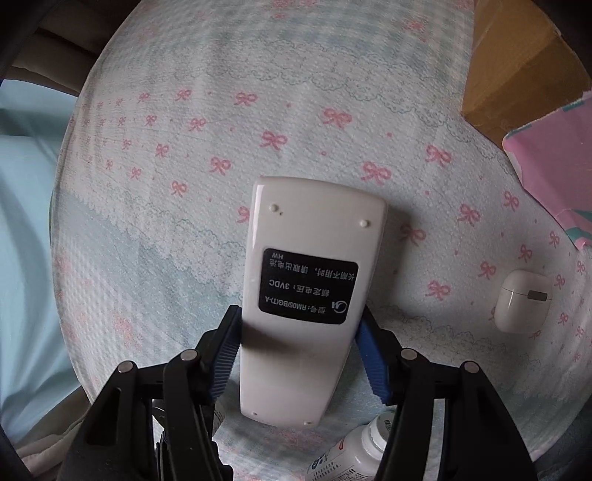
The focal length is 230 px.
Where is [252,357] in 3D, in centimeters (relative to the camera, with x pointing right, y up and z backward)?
(-2.2, -5.3, -10.6)

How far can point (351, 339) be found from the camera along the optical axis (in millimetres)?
98

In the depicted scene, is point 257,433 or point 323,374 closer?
point 323,374

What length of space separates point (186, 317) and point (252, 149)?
0.435ft

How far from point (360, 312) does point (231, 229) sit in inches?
3.56

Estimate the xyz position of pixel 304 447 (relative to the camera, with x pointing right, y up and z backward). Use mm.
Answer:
(8, -186, -158)

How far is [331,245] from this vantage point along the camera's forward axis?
8.7cm

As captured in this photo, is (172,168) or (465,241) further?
(172,168)

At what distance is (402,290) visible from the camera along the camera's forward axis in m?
0.120

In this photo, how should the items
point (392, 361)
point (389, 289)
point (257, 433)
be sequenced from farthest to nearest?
point (257, 433) > point (389, 289) > point (392, 361)

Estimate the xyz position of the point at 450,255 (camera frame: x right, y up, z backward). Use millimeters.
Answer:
(89, -1, -109)

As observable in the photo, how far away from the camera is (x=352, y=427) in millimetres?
142

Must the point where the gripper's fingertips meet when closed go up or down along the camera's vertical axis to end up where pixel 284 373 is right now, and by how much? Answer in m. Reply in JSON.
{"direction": "down", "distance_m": 0.026}

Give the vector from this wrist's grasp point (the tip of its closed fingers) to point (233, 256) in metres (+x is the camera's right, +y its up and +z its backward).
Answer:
(-0.041, 0.034, -0.011)

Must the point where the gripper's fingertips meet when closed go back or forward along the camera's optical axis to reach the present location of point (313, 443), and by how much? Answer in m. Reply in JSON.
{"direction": "forward", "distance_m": 0.026}

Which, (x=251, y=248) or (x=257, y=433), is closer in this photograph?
(x=251, y=248)

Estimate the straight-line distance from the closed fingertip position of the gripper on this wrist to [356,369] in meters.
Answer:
0.057

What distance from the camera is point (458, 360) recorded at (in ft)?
0.380

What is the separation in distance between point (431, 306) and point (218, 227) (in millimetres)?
142

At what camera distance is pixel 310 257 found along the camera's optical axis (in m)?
0.089

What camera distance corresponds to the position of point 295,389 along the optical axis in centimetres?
10.8

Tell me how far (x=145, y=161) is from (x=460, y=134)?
0.228 meters

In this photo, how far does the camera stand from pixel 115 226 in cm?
16.8

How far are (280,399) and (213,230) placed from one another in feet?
0.371

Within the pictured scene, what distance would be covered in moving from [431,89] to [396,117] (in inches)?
1.38

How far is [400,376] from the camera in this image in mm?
65

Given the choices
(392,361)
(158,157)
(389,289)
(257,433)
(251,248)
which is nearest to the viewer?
(392,361)
